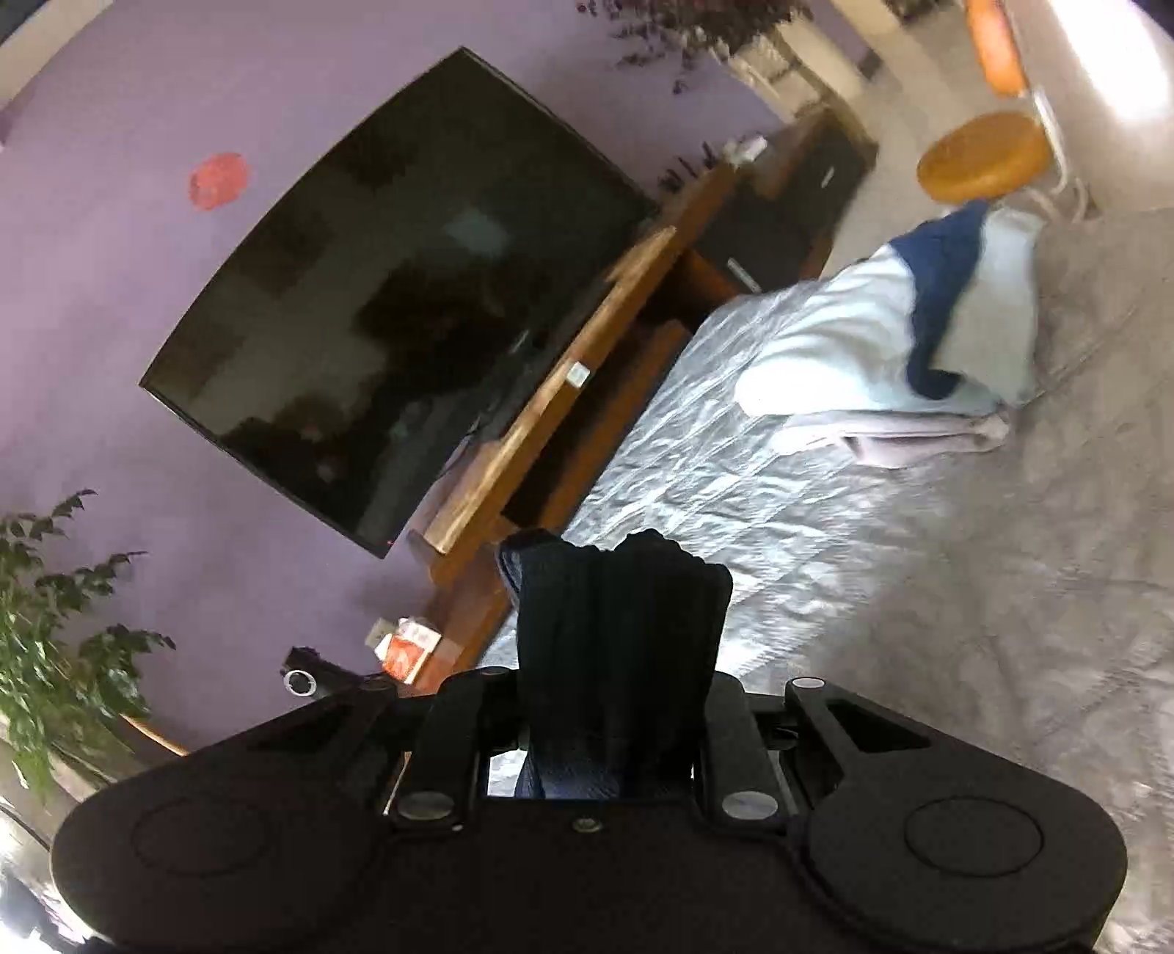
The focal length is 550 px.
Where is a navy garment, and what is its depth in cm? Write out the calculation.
Location: (624, 624)
Endpoints: (518, 665), (715, 665)
Span in the image = 715 - 518 = 197 px
Physical span ≈ 3.2 cm
Depth = focal length × physical span / span in the image = 550 × 3.2 / 197 = 8.9 cm
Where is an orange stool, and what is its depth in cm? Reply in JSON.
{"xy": [984, 153], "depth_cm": 53.8}
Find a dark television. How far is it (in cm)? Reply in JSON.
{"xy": [412, 315], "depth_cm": 101.4}
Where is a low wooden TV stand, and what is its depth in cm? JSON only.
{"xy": [557, 410], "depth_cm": 100.2}
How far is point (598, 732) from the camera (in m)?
0.08
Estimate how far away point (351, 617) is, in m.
1.29
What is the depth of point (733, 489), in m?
0.36
